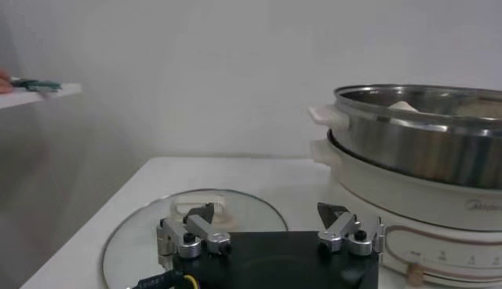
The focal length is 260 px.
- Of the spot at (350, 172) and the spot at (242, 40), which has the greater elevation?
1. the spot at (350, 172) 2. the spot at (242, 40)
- 2
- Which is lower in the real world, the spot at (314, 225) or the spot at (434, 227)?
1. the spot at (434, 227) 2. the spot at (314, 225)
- 2
